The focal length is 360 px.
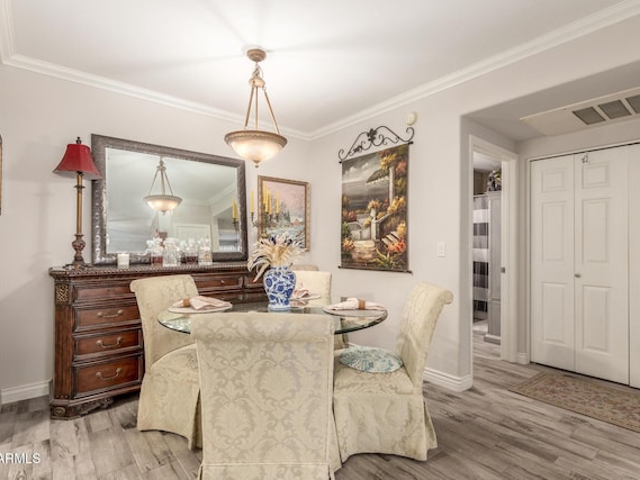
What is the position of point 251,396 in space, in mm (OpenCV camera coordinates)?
(-288, 655, 1512)

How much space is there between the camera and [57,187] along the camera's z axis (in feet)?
9.53

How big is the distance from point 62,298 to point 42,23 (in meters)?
1.81

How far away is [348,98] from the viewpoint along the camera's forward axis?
3.49 meters

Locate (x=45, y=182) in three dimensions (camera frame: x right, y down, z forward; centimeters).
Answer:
(-217, -45, 286)

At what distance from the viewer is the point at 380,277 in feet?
12.2

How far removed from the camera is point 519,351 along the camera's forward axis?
12.4 feet

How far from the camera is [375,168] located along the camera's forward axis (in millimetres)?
3730

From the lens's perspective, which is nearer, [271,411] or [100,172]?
[271,411]

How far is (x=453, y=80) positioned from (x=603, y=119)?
4.42 ft

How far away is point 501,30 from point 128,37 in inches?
98.8

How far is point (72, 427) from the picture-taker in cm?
236

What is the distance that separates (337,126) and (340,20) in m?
1.88

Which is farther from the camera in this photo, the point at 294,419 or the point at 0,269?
the point at 0,269

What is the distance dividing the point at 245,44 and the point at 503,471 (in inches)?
122

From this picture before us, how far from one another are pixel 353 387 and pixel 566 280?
2753 millimetres

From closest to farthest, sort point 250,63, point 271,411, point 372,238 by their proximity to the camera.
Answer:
point 271,411 < point 250,63 < point 372,238

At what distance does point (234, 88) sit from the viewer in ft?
10.7

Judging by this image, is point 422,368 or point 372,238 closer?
point 422,368

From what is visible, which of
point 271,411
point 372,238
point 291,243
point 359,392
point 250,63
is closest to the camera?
point 271,411

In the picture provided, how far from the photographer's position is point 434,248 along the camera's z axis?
322cm

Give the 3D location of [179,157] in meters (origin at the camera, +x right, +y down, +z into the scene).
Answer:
(-1.37, -0.80, 3.51)

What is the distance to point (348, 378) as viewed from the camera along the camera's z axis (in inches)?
79.1
